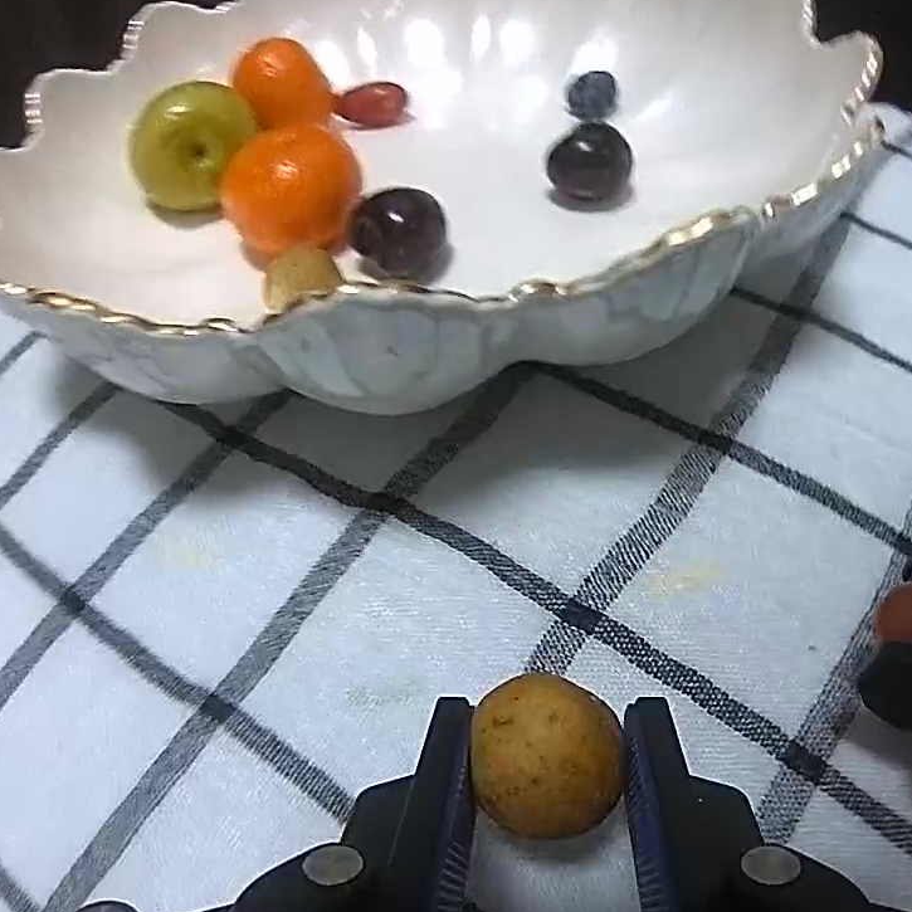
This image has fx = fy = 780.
Which edge should a side-to-side scan start from, right or left, if the round yellow-brown fruit @ 547,774 is meant to come after the green fruit @ 189,145?
A) left
B) right
Answer: A) left
Is pulling the small red fruit @ 378,105 to the left in the photo a way to move it away from the round yellow-brown fruit @ 547,774?
A) yes
B) no
Answer: A) yes
To have a horizontal scan of the image reach the green fruit @ 189,145 only after the blueberry, should it begin at the right or left edge?
A) left
B) right
Answer: B) right
If you slide a card upward over the picture from the bottom, which of the round yellow-brown fruit @ 547,774 or the blueberry disappears sooner?
A) the round yellow-brown fruit
B) the blueberry
Answer: A) the round yellow-brown fruit
Would it be wrong to deny that the blueberry is to the left of the small red fruit @ 378,105, from the camera's perspective?
A) no
B) yes
Answer: A) no
